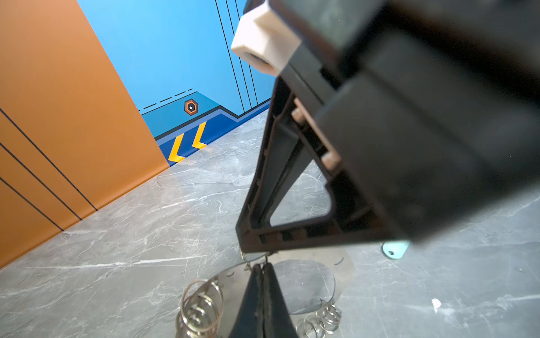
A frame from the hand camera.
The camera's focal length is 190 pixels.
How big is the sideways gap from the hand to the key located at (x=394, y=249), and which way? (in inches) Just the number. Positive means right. +6.7
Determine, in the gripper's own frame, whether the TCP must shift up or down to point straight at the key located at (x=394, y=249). down
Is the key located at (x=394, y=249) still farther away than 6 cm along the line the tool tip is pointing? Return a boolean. True
